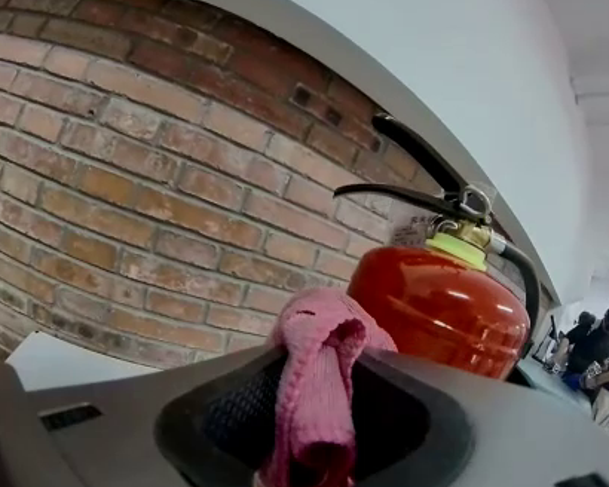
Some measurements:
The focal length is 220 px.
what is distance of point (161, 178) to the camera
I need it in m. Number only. 0.348
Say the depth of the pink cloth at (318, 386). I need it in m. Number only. 0.086
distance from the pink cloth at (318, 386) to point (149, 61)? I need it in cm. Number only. 51.1
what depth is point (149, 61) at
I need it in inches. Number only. 11.3
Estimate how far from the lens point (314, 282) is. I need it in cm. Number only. 50.1
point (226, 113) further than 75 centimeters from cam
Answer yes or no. No
